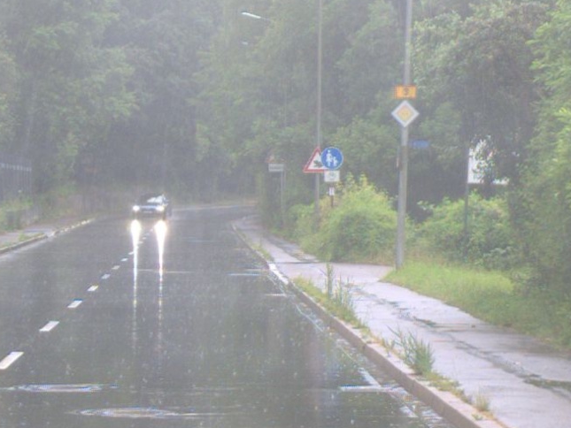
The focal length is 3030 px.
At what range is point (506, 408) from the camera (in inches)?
852

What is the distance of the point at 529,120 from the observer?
141ft

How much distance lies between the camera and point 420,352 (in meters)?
30.2

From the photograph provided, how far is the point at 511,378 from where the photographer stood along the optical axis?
25665mm

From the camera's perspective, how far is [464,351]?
2704 cm
